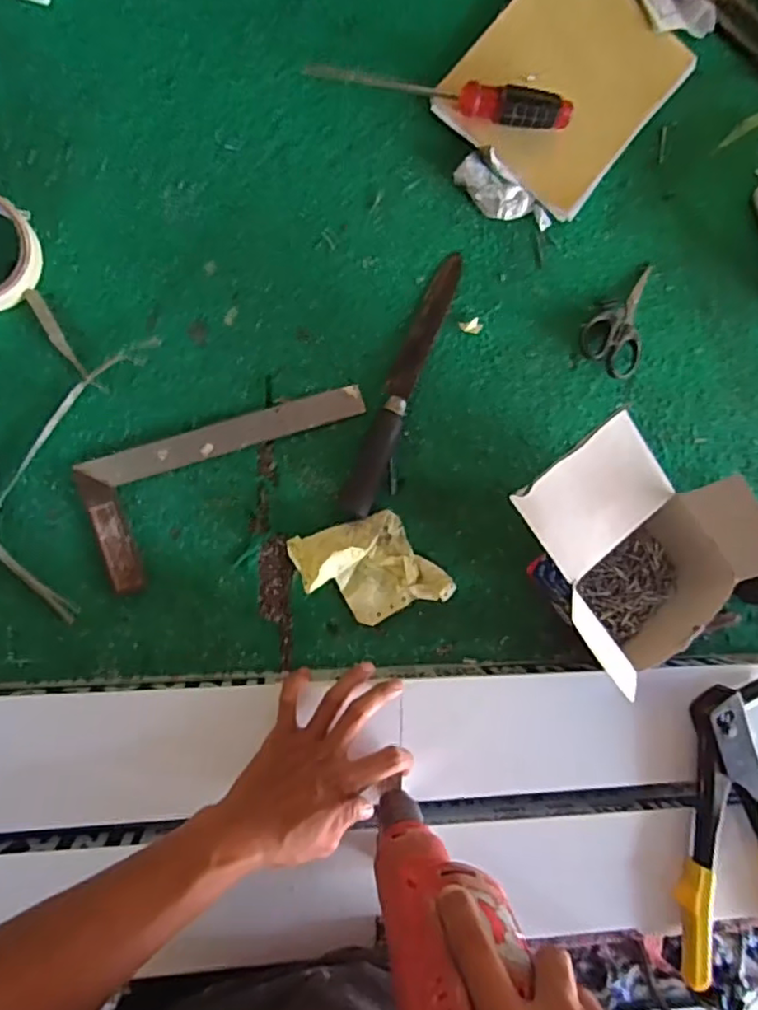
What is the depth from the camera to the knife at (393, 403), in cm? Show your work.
Opposite edges: (459, 253), (350, 520)
Real span across the line of sight ≈ 25.4 cm
Span in the image = sqrt((459 - 350)^2 + (520 - 253)^2) = 288 px
Focal length ≈ 640 px
Distance = focal length * real span / span in the image = 640 * 25.4 / 288 = 56.4 cm
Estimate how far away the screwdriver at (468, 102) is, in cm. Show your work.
Opposite edges: (311, 77), (572, 104)
Real span across the line of sight ≈ 22.9 cm
Span in the image = sqrt((572 - 311)^2 + (104 - 77)^2) = 262 px
Distance = focal length * real span / span in the image = 640 * 22.9 / 262 = 55.9 cm
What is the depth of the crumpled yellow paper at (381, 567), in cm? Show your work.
Opposite edges: (286, 542), (455, 590)
Real span across the line of sight ≈ 15.1 cm
Span in the image = sqrt((455 - 286)^2 + (590 - 542)^2) = 176 px
Distance = focal length * real span / span in the image = 640 * 15.1 / 176 = 54.9 cm
